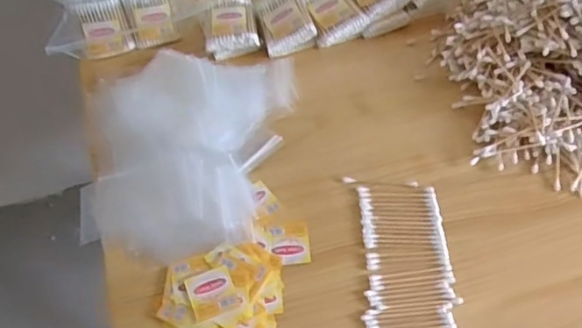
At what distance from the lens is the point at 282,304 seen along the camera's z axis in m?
0.51

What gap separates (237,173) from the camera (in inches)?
22.50

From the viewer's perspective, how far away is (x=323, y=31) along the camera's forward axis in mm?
649

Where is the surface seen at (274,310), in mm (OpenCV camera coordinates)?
(-14, 124, 503)

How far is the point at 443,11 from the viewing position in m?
0.70

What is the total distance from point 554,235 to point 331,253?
196 mm

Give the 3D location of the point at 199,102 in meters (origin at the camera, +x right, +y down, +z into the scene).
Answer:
(-0.094, -0.063, 0.605)

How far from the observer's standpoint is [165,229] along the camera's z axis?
538 millimetres

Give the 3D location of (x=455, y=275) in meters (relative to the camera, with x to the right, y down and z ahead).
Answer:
(0.140, 0.096, 0.516)

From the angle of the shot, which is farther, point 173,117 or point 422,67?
point 422,67

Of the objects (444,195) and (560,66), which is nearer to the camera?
(444,195)

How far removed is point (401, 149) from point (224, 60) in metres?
0.22

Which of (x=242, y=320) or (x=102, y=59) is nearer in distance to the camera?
(x=242, y=320)

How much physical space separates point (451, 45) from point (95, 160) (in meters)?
0.40

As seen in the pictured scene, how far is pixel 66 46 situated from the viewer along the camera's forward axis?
0.66m

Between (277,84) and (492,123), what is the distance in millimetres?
221

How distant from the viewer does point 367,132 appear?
60.7 centimetres

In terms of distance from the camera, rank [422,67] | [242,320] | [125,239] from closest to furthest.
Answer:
[242,320] < [125,239] < [422,67]

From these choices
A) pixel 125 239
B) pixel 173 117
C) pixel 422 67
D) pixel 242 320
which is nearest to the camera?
pixel 242 320

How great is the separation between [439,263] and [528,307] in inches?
3.07

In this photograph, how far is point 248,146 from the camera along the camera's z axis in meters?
0.59

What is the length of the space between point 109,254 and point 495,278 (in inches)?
13.44

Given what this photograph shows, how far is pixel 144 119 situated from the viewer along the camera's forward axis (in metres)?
0.60
